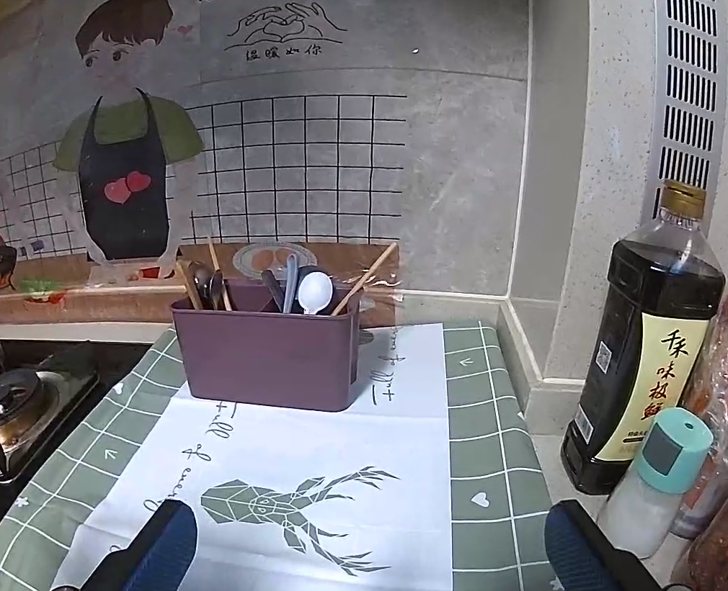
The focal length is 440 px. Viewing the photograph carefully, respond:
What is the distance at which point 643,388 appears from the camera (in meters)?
0.279

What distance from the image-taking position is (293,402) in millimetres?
440

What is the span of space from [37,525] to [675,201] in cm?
55.2

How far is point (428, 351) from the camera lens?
53.3cm

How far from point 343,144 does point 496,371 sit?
32.5cm

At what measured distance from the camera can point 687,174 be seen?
0.303m

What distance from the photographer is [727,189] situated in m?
0.299

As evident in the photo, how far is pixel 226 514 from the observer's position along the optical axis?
0.313 meters

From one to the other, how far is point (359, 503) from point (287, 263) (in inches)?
10.37

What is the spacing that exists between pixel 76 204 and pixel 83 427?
0.386 meters

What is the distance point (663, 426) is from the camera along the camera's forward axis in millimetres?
238

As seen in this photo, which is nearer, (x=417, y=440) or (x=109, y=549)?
(x=109, y=549)

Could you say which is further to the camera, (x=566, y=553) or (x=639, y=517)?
(x=639, y=517)

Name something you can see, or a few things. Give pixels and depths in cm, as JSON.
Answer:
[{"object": "salt shaker", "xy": [658, 479], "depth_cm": 23.2}, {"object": "soy sauce bottle", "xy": [638, 349], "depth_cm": 27.2}]

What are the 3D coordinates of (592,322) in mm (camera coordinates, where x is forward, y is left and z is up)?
(370, -209, -18)

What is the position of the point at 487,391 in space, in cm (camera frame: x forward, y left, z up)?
(44.2, -12.9, -9.8)

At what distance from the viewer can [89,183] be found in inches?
22.58
